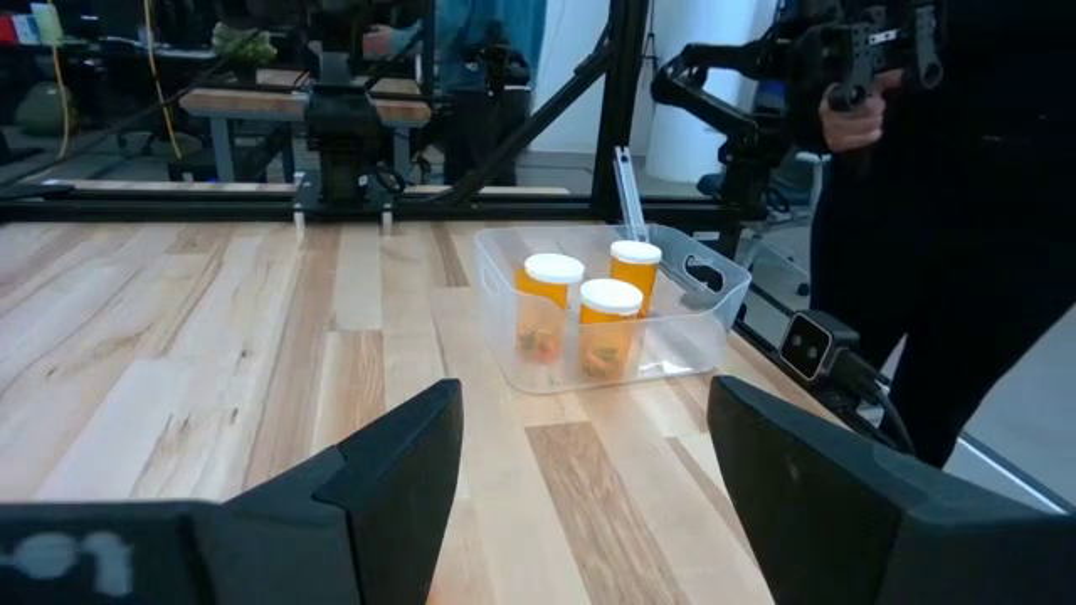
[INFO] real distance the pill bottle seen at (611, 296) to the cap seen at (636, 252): 5.8 centimetres.
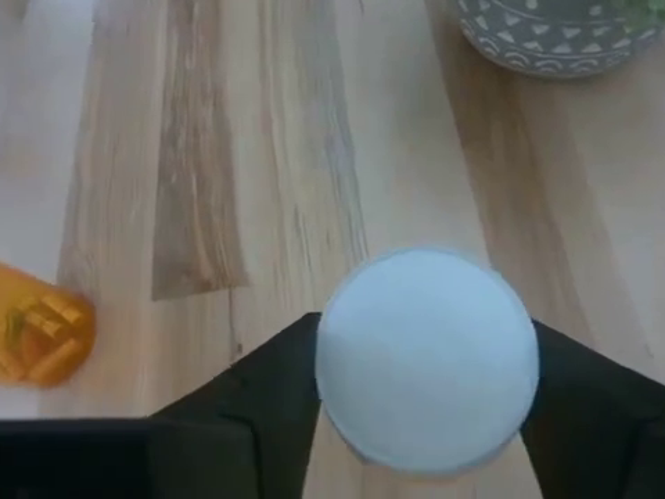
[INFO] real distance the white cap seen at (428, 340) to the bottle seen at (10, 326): 13.8 centimetres.
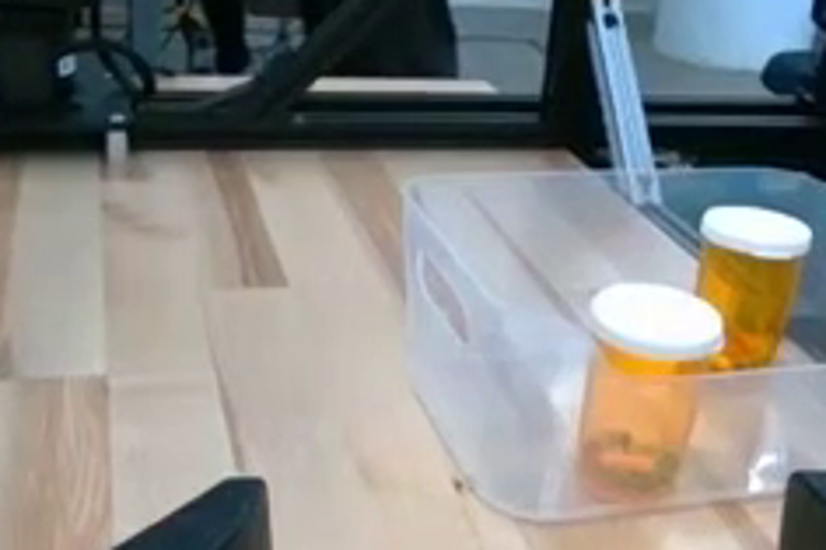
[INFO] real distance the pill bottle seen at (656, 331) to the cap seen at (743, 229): 8.4 centimetres.
